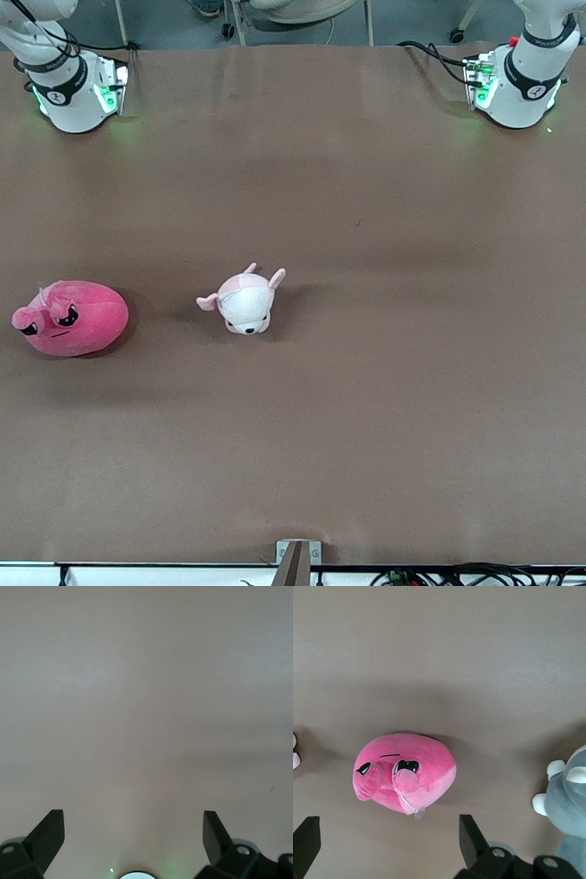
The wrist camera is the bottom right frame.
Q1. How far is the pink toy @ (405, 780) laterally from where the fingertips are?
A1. 1.2 cm to the right

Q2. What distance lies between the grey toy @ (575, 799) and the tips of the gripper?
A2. 29.5 cm

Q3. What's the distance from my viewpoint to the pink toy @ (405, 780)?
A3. 31.6 cm

